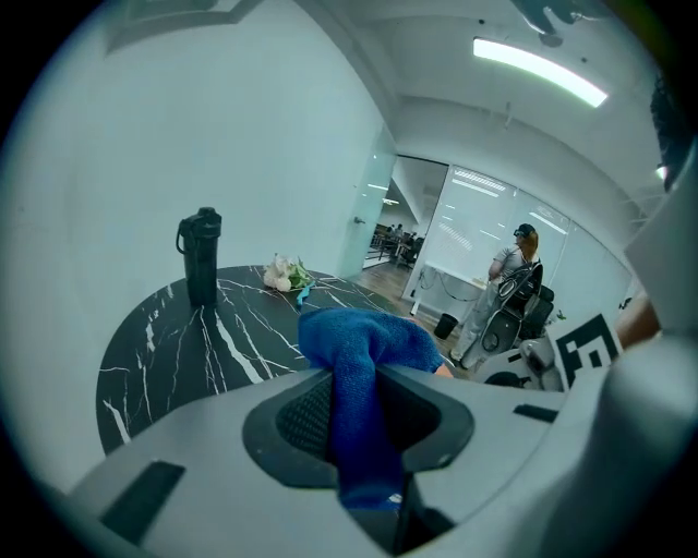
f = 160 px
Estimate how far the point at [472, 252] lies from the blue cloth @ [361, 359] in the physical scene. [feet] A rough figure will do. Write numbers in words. Nine feet
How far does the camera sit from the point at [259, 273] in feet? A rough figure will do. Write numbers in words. Two feet
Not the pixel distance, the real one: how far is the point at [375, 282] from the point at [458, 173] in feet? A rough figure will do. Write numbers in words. Eight feet
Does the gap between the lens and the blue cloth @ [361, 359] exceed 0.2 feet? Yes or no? Yes
